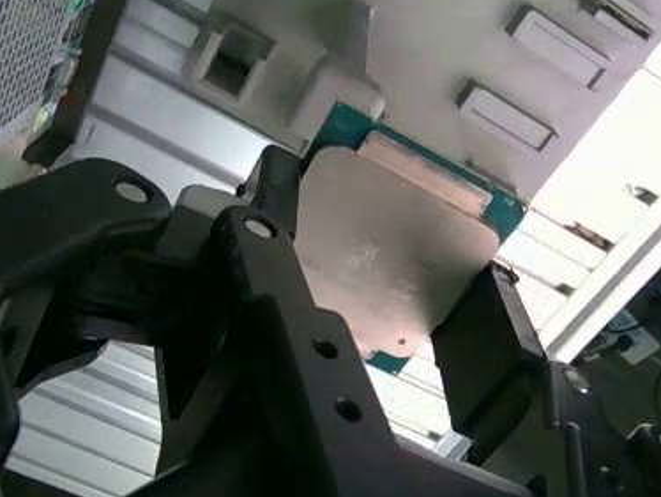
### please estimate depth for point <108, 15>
~37.2 cm.

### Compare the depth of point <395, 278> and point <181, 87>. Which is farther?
Point <181, 87>.

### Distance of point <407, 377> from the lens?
~51.0 cm.

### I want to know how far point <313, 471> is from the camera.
~6.8 cm.

